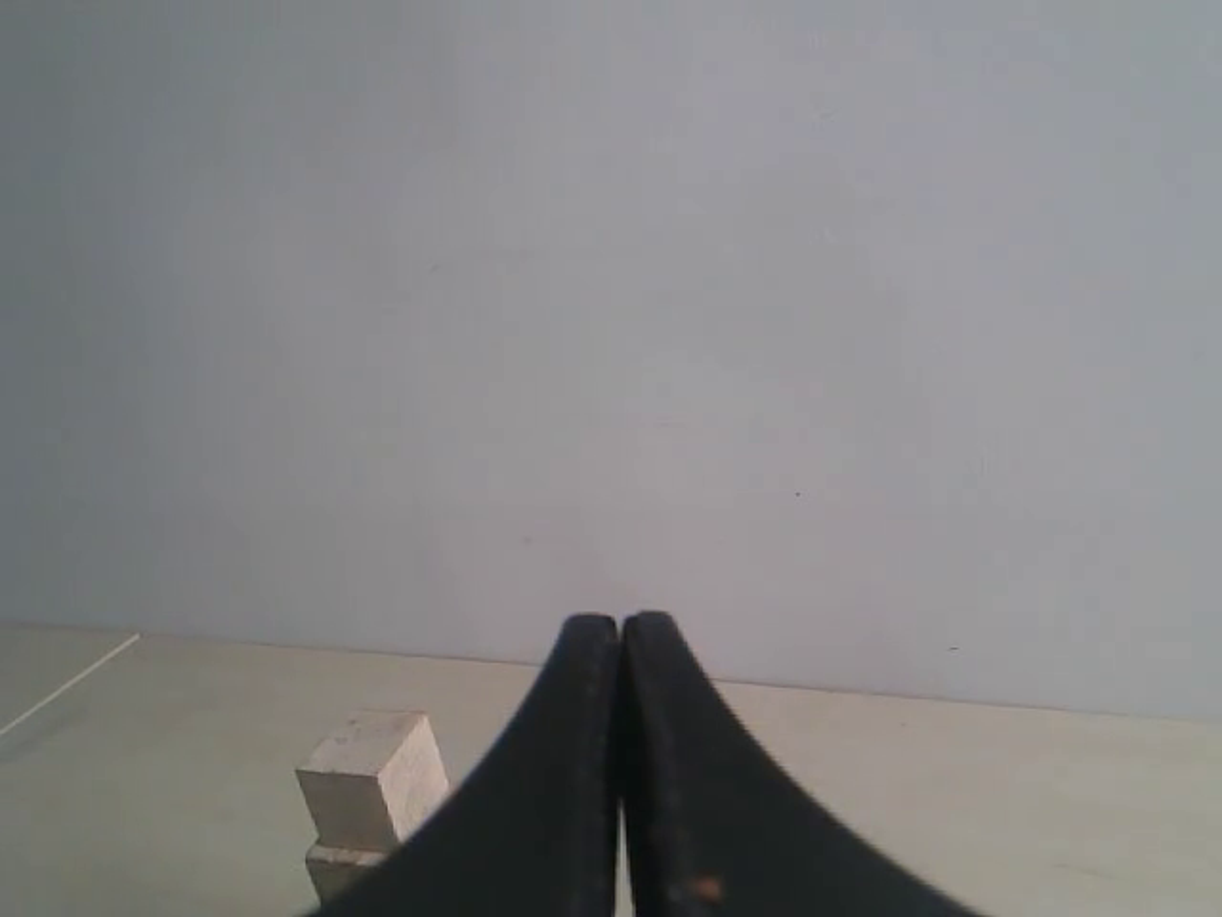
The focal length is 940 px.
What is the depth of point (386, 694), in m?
0.826
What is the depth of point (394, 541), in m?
0.822
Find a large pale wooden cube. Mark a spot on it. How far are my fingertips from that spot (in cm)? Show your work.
Where the fingertips would meet: pixel (619, 686), depth ≈ 12.0 cm
Large pale wooden cube: pixel (371, 782), depth ≈ 36.3 cm
Ahead = object depth - fingertip depth = 36.3 - 12.0 = 24.3 cm
Right of the fingertips ≈ -9.2 cm
Down from the fingertips ≈ 10.4 cm
Distance = √(ahead² + right² + down²) = √(24.3² + (-9.2)² + 10.4²) = 28.0 cm
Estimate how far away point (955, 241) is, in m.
0.554
